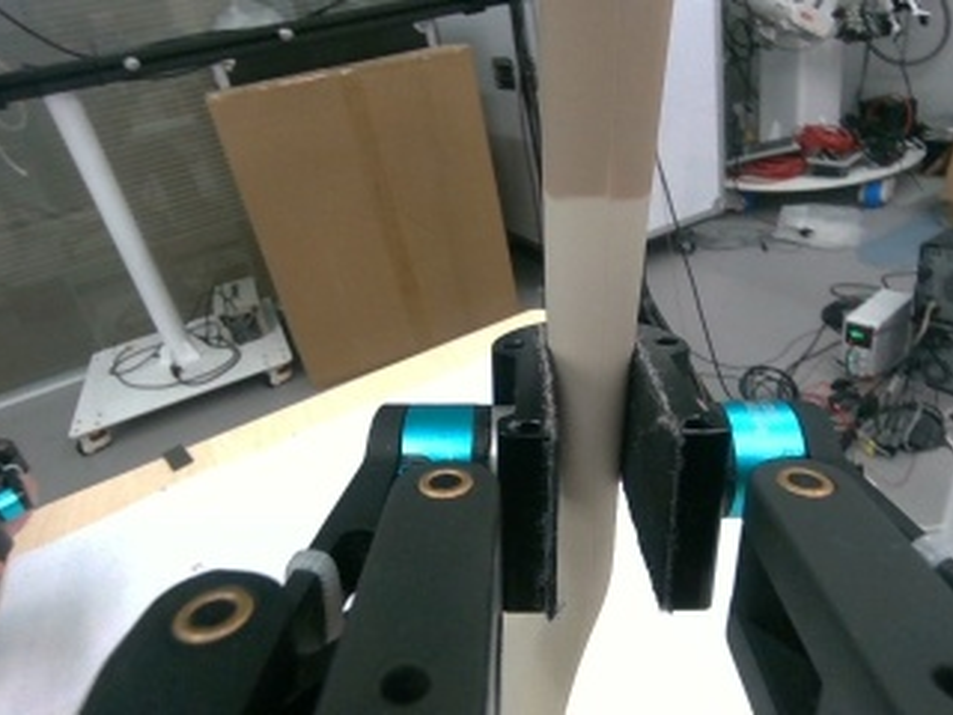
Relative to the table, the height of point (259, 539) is 0 mm.
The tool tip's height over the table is 264 mm.
